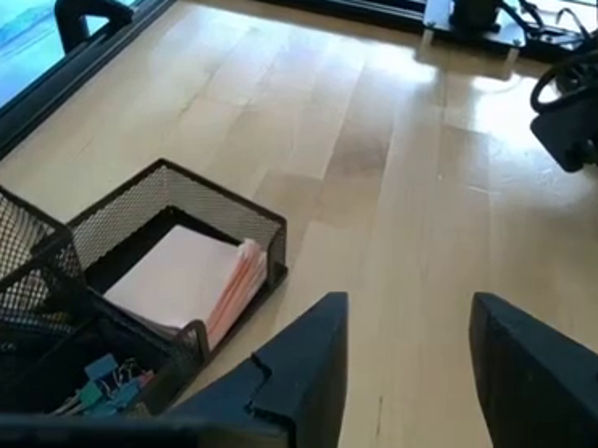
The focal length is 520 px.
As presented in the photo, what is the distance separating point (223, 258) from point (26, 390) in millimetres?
131

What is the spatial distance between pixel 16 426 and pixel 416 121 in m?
0.493

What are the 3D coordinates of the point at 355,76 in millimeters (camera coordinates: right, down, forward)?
(61, -156, 551)

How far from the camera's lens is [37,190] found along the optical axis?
398 millimetres

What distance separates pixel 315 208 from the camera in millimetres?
404

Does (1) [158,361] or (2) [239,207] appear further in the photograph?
(2) [239,207]

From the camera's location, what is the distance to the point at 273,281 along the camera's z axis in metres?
0.345

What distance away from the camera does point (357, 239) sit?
0.384 metres

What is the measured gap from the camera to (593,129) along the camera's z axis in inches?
14.60

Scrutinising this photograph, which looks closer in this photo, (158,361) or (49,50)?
(158,361)

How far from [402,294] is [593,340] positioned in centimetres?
13.3

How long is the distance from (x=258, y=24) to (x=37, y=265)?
44.9cm

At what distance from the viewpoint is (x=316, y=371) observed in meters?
0.070

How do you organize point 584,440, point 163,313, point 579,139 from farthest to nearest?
point 579,139, point 163,313, point 584,440

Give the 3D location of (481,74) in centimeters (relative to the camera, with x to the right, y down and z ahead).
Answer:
(20.9, -17.1, 57.8)

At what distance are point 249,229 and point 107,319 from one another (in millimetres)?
105

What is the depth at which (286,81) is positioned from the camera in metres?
0.531

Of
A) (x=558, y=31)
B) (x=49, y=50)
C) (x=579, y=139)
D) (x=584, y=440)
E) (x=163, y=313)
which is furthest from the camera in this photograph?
(x=49, y=50)

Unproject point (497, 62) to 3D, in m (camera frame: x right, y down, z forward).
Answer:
(0.239, -0.195, 0.604)

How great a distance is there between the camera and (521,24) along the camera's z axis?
618 millimetres

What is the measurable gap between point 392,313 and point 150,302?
15.1cm

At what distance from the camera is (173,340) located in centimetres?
27.2

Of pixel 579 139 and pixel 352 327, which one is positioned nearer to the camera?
pixel 352 327
